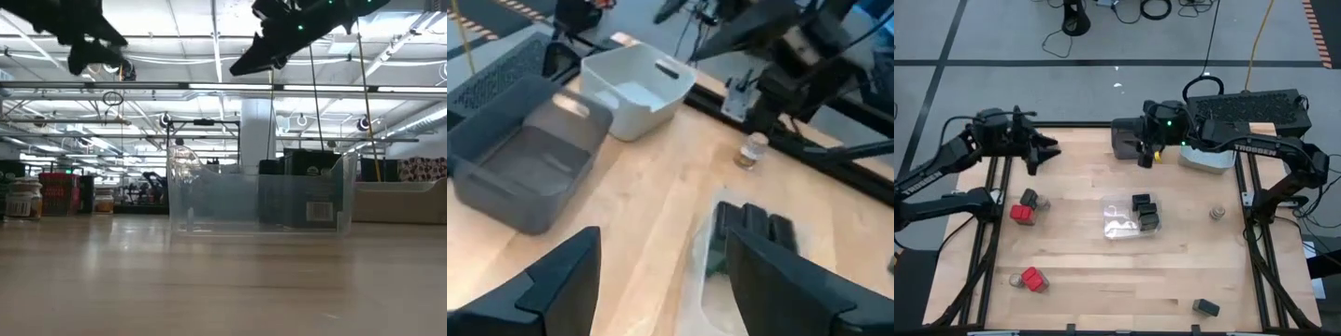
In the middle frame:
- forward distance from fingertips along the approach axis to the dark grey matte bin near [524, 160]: 37 centimetres.
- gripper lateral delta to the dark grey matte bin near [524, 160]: Left by 16 centimetres.
